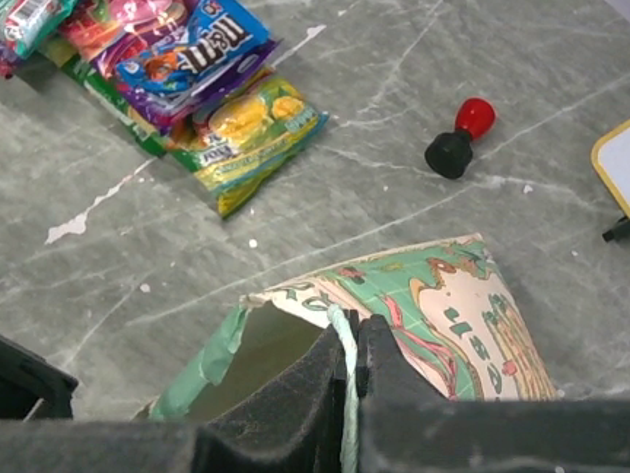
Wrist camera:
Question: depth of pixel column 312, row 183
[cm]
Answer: 52.8 cm

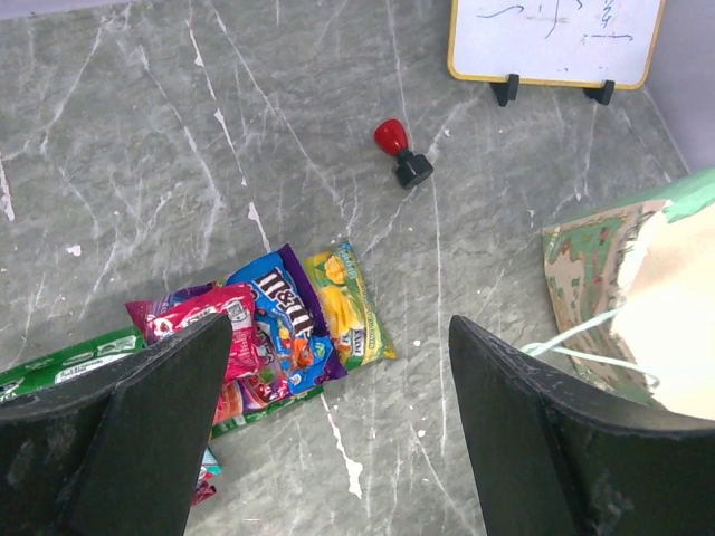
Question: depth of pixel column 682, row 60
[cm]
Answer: 62.7 cm

